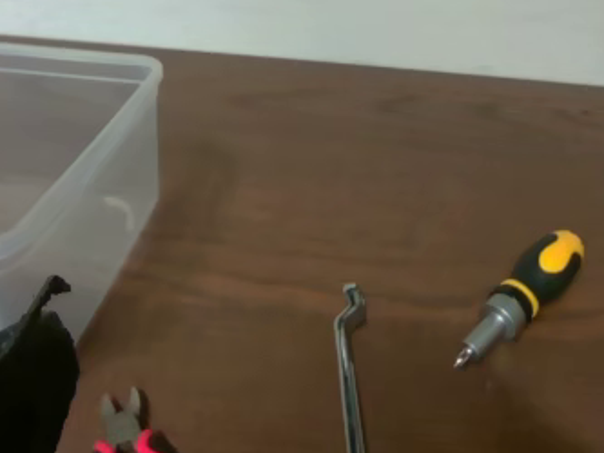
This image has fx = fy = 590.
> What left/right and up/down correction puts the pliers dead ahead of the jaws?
9.3 cm to the left; 14.7 cm down
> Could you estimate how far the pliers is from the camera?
24.6 cm
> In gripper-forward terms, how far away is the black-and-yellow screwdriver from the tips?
20.1 cm
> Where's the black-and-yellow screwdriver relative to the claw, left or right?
Right
